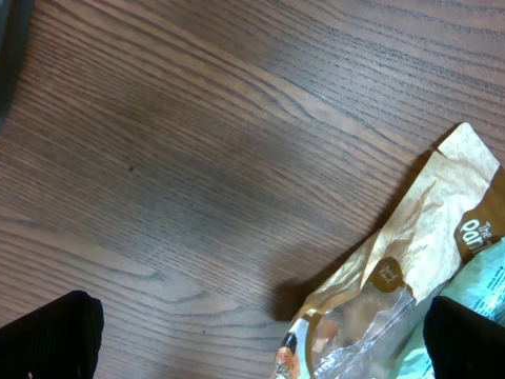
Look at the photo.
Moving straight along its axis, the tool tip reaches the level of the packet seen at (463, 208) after 12.2 cm.
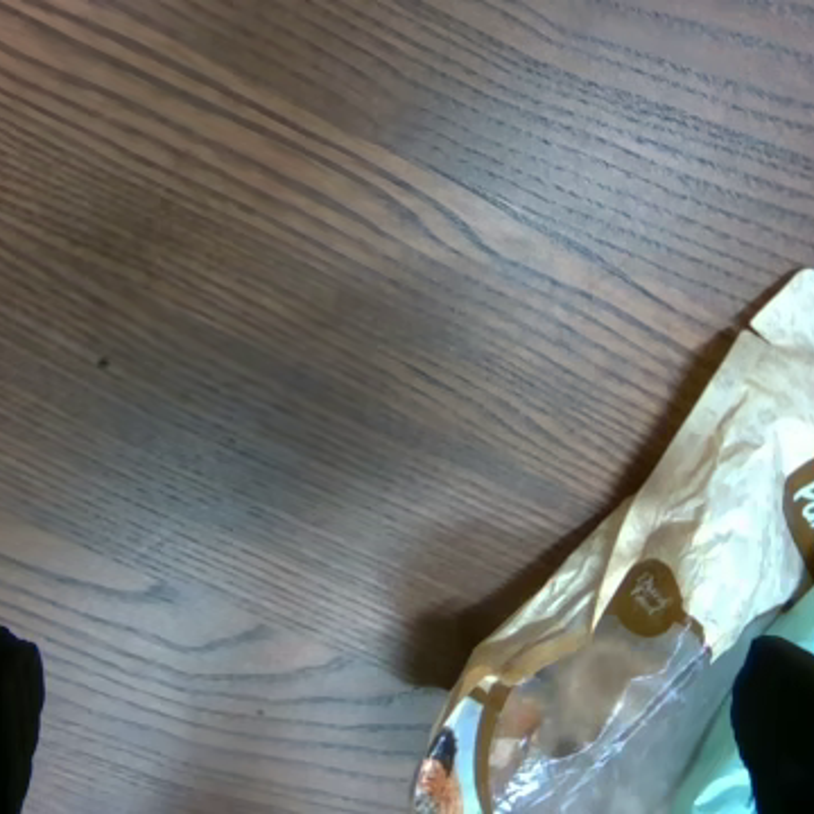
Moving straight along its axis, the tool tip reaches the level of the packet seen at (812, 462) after 12.1 cm.
